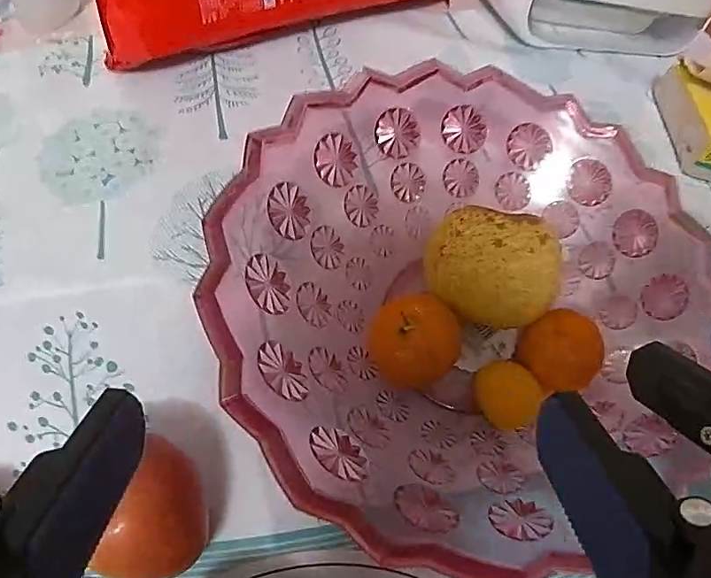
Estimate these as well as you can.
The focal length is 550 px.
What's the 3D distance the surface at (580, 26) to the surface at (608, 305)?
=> Approximately 11.2 inches
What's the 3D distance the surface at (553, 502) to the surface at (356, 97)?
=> Approximately 9.0 inches
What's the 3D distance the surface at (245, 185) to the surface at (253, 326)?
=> Approximately 2.7 inches
